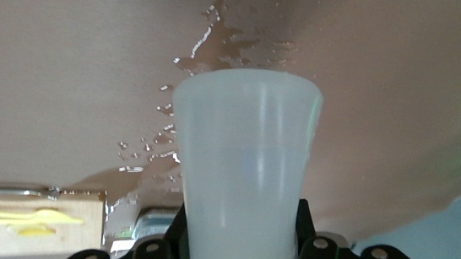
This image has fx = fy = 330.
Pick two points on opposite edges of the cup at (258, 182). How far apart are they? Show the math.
Real size ≈ 4.9 cm
Edges: (183, 182), (302, 182)
Apparent size = 302 − 183 = 119 px
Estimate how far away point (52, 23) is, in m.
0.248
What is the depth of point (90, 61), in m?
0.286
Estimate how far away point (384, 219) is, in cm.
91.1
